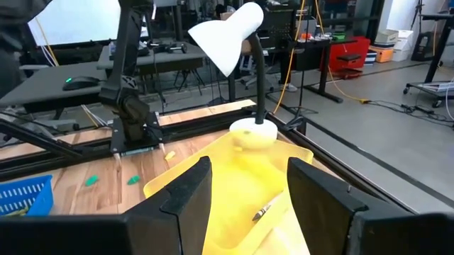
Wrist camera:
According to the wrist camera, the yellow tray at pixel (234, 170) sits relative to the claw's center line at 20.5 centimetres down.
Ignoring sideways offset, the yellow tray at pixel (234, 170) is ahead of the fingertips along the gripper's pointing direction by 33.5 centimetres.
